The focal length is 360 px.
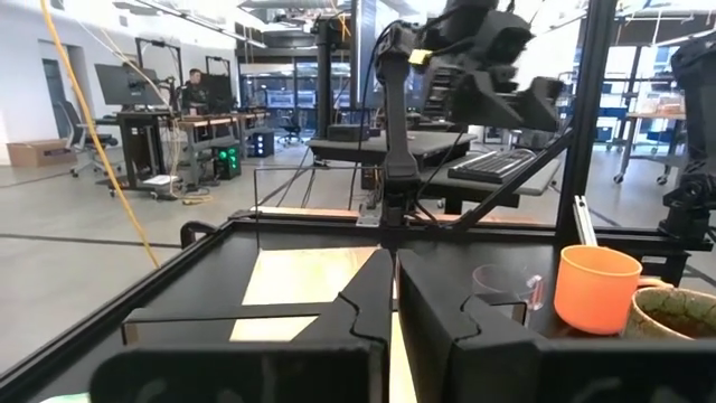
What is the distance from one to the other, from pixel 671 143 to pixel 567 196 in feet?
17.179

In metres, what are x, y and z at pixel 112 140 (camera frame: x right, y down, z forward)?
(-3.375, -0.875, 4.870)

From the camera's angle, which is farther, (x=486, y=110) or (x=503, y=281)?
(x=503, y=281)

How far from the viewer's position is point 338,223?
2.742 ft

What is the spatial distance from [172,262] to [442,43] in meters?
0.550

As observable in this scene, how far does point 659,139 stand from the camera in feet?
15.246

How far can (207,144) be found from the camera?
193.01 inches

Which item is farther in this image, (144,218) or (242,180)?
(242,180)

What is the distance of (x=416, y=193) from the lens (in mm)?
799

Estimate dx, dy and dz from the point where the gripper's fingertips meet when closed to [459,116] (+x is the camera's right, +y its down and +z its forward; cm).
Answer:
(10.3, -12.0, 30.5)

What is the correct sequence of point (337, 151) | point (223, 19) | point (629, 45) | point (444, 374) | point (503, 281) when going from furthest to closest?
point (223, 19)
point (629, 45)
point (337, 151)
point (503, 281)
point (444, 374)

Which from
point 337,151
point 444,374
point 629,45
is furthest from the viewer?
point 629,45

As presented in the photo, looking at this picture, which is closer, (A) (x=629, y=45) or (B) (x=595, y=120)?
(B) (x=595, y=120)

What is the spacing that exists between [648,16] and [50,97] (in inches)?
332.23

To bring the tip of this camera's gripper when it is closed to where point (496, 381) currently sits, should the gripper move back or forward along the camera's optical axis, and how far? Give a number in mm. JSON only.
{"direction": "back", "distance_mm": 62}

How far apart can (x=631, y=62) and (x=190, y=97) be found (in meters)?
5.765

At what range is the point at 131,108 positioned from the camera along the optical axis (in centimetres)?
409.9

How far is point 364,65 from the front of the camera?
1.185m

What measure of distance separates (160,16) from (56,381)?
613.2cm

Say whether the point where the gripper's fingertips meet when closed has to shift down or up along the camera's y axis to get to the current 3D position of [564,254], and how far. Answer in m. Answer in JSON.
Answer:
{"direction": "down", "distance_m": 0.050}

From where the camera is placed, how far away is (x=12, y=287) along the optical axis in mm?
2297

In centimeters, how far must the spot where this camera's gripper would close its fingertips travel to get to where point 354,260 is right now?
47.0

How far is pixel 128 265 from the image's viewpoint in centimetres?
260.4

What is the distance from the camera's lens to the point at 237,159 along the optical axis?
536.7 cm

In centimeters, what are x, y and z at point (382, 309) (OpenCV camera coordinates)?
(0.4, 2.0, 6.9)

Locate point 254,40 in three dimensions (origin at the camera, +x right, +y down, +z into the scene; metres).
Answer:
(-1.608, -2.478, 5.441)

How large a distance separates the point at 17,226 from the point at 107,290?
1.969 meters
